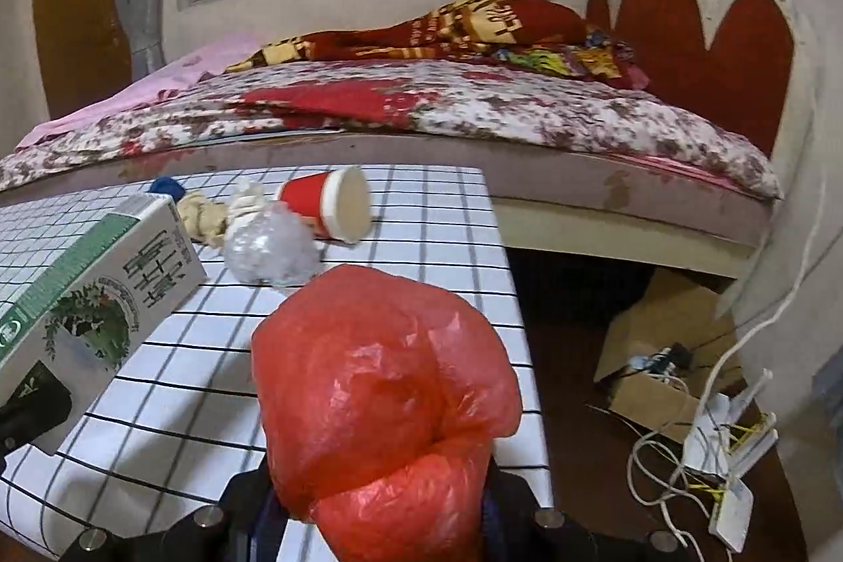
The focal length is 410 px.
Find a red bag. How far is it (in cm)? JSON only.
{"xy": [382, 406], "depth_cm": 8.7}
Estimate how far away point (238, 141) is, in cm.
59.2
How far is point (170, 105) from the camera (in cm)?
59.3
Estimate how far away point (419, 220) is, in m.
0.41
